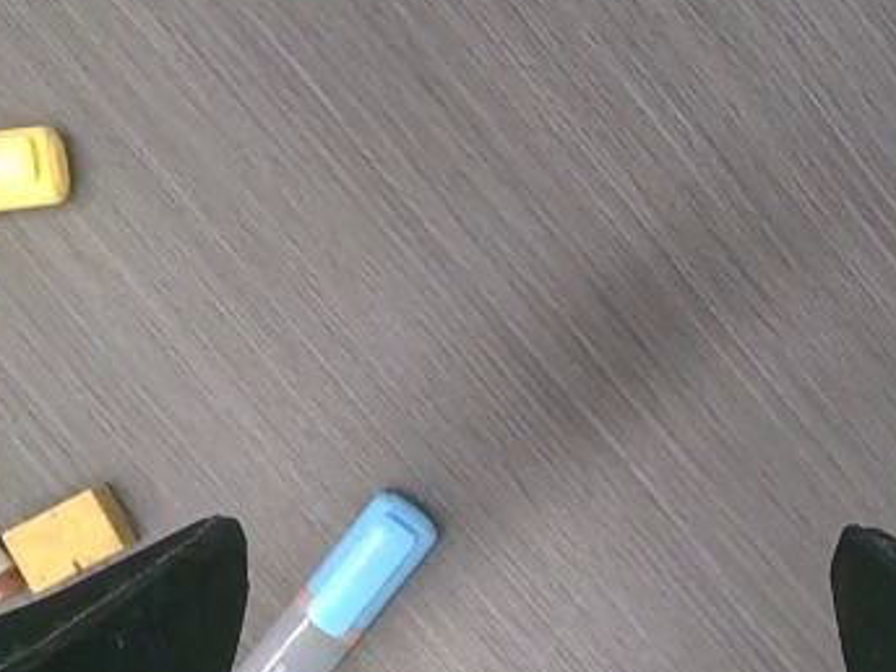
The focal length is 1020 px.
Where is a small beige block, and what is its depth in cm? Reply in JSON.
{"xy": [84, 530], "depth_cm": 31.3}
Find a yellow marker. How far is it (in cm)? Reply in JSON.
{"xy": [14, 170], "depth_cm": 30.1}
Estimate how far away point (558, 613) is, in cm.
33.2
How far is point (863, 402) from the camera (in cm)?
32.9
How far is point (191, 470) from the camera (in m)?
0.33
